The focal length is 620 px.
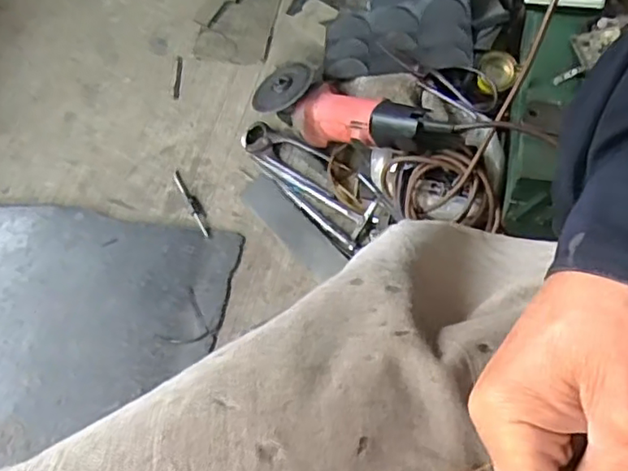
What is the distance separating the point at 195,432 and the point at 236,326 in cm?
45.4

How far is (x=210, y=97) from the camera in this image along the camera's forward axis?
2.755ft

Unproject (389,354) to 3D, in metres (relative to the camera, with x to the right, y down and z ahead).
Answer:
(0.035, 0.056, 0.289)

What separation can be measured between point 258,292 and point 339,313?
42.4 cm

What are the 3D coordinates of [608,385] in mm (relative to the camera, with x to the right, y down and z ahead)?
(89, 45, 187)

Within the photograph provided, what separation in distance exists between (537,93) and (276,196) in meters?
0.33

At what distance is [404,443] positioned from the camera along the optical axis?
27.0 cm

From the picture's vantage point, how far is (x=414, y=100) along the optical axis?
738 millimetres

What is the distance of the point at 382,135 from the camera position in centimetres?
68.3

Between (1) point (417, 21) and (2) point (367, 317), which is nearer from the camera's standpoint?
(2) point (367, 317)

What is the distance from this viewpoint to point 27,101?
86.3 centimetres

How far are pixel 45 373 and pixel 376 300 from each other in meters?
0.52

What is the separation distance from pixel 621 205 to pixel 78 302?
66.1 centimetres

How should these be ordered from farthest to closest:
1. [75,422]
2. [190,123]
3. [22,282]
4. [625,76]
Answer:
1. [190,123]
2. [22,282]
3. [75,422]
4. [625,76]

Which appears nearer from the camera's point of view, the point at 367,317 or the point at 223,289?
the point at 367,317

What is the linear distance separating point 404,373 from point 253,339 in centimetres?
8.0

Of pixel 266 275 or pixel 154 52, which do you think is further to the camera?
pixel 154 52

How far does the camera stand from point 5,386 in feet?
2.32

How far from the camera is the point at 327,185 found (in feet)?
2.55

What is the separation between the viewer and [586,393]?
0.19m

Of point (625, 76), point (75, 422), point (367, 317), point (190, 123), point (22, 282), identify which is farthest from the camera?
point (190, 123)

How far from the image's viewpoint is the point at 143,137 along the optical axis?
822mm

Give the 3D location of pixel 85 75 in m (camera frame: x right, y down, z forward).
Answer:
(-0.322, -0.226, 0.864)
